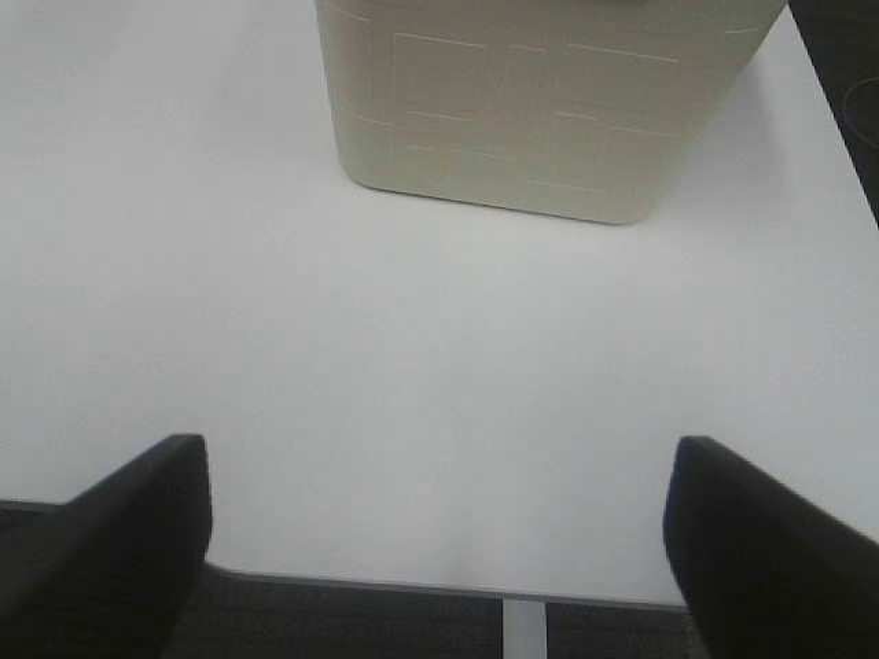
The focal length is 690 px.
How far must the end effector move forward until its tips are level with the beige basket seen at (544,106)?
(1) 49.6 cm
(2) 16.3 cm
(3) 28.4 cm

3

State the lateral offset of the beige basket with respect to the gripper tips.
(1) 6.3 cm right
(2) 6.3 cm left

1

